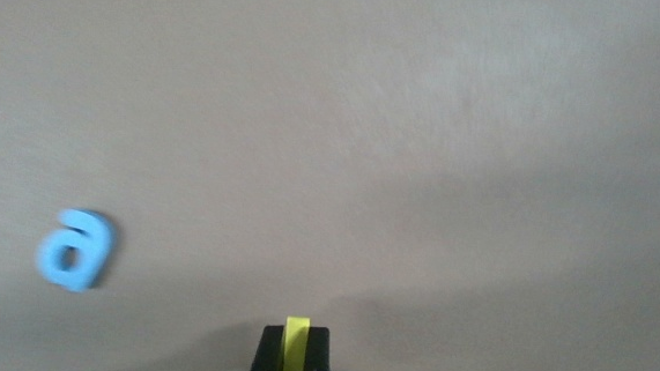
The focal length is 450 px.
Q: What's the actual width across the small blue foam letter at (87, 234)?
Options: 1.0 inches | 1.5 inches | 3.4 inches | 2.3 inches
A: 1.0 inches
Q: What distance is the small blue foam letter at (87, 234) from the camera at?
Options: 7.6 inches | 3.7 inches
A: 7.6 inches
